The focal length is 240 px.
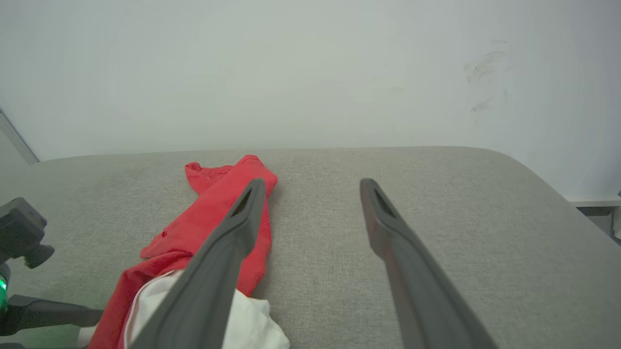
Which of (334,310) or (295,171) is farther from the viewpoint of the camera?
(295,171)

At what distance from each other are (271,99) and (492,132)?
0.571 meters

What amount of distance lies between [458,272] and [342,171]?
20.5 centimetres

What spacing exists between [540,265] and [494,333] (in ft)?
0.322

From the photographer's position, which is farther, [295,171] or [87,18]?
[87,18]

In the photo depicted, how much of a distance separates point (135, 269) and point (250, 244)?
0.173 metres

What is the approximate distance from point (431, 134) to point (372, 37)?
286 millimetres

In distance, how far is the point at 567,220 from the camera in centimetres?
27.1

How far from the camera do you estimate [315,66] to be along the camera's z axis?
0.552m

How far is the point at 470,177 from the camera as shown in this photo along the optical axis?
13.94 inches

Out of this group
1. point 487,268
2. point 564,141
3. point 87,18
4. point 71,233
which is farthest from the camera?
point 564,141

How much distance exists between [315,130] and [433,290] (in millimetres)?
593

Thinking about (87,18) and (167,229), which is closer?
(167,229)

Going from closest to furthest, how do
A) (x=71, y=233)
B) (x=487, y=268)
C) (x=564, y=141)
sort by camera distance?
(x=487, y=268) < (x=71, y=233) < (x=564, y=141)

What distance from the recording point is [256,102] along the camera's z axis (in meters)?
0.609

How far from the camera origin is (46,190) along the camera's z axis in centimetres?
39.8

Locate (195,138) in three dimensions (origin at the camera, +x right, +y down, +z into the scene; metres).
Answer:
(-0.329, -0.094, 0.682)

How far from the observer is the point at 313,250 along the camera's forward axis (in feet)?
0.825

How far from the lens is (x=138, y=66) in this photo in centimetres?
58.6

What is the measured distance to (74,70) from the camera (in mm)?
605

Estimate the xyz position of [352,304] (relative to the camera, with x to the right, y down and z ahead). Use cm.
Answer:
(3.8, 11.6, 20.4)

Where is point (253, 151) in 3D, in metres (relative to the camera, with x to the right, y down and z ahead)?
(-0.113, -0.040, 0.482)

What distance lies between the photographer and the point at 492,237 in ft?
0.837
